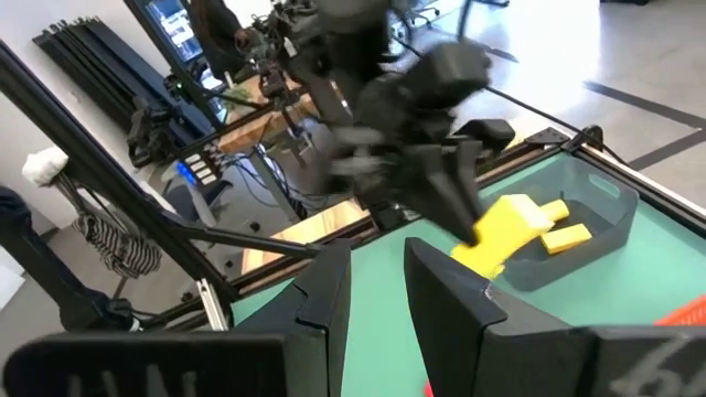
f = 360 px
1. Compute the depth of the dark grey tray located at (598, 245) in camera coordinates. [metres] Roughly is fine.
0.5
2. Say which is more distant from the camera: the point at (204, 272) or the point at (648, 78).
point at (648, 78)
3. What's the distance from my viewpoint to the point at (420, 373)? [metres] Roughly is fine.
0.5
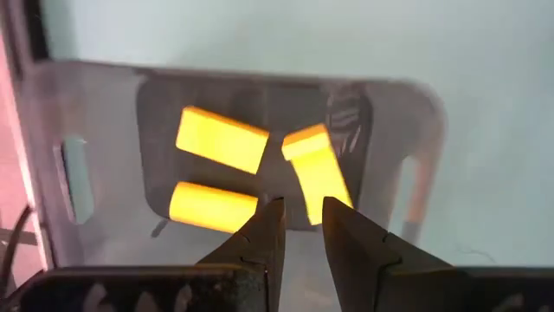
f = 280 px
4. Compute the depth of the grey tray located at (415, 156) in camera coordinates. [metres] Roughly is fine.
0.2
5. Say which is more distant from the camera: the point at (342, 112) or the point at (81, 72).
point at (342, 112)
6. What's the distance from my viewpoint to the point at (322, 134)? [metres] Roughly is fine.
0.2
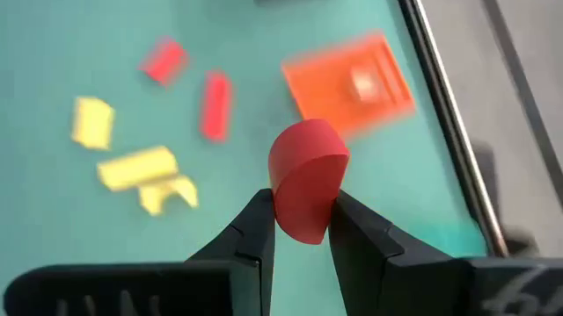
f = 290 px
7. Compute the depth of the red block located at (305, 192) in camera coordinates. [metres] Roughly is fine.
0.1
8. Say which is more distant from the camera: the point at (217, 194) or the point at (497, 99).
point at (497, 99)
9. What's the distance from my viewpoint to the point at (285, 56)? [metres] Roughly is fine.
0.4
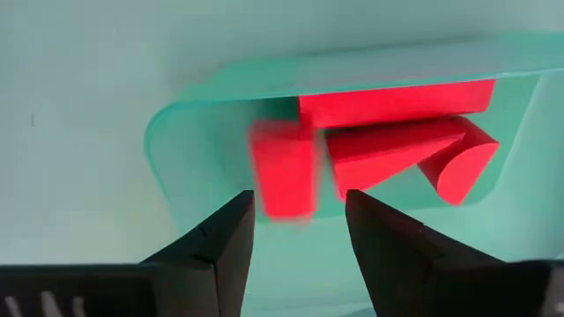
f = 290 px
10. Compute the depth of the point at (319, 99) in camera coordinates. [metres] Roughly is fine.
0.1
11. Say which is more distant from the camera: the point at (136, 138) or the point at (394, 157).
point at (136, 138)
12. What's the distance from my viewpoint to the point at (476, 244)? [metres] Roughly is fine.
0.2
